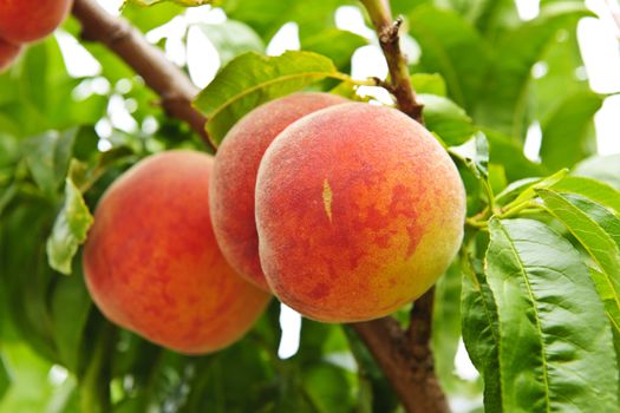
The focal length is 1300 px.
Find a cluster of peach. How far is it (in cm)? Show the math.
Location: (279, 224)
Edge pixels: (87, 274), (459, 178)
Size in the image = √((459 - 87)² + (274 - 178)²) = 384 px
Real size ≈ 13.2 cm
Distance = focal length × real size / size in the image = 1300 × 13.2 / 384 = 44.7 cm
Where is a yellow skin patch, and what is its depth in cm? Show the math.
Location: (327, 198)
Edge pixels: (325, 178), (330, 222)
Size in the image = √((330 - 325)² + (222 - 178)²) = 44 px
Real size ≈ 1.4 cm
Distance = focal length × real size / size in the image = 1300 × 1.4 / 44 = 41.4 cm
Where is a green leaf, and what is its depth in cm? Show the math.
Location: (258, 85)
Edge pixels: (198, 109), (326, 58)
Size in the image = √((326 - 198)² + (109 - 58)²) = 138 px
Real size ≈ 5.2 cm
Distance = focal length × real size / size in the image = 1300 × 5.2 / 138 = 49.0 cm
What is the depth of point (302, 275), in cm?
43.1
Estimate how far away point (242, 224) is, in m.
0.473
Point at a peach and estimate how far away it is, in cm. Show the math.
Location: (356, 211)
Edge pixels: (311, 318), (400, 112)
Size in the image = √((400 - 311)² + (318 - 112)²) = 224 px
Real size ≈ 7.5 cm
Distance = focal length × real size / size in the image = 1300 × 7.5 / 224 = 43.5 cm
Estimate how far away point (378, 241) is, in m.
0.425
